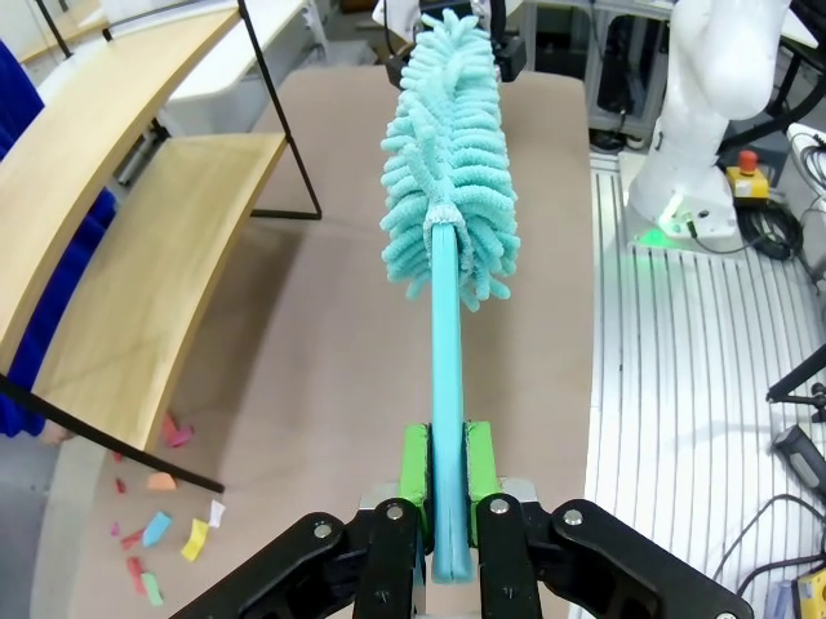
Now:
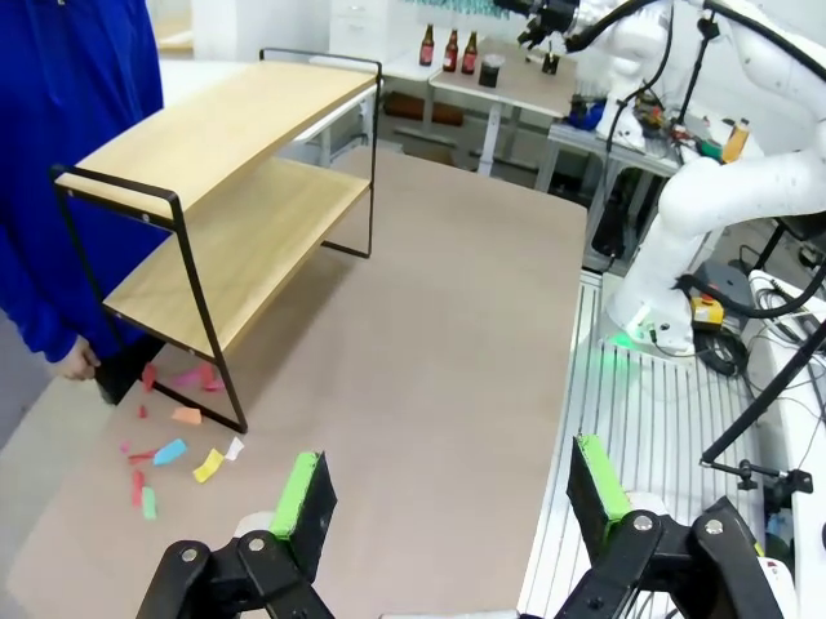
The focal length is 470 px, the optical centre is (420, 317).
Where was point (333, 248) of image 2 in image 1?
[273, 217]
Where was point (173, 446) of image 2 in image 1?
[157, 521]
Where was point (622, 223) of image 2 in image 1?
[625, 75]
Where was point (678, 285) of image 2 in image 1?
[711, 164]
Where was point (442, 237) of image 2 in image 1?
hidden
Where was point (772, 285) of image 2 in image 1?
[816, 141]
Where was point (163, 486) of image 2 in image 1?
[160, 568]
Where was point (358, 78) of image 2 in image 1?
[215, 18]
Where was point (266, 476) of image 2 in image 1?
[257, 539]
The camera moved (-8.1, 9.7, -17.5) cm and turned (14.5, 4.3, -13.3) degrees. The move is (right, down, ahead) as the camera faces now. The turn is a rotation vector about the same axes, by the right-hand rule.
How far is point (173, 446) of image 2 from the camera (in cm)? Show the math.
Same point in image 1: (157, 521)
Lens distortion: too large to triangulate
Depth: about 54.9 cm
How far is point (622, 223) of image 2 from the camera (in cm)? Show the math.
Same point in image 1: (625, 75)
Lens distortion: too large to triangulate
Depth: about 230.8 cm
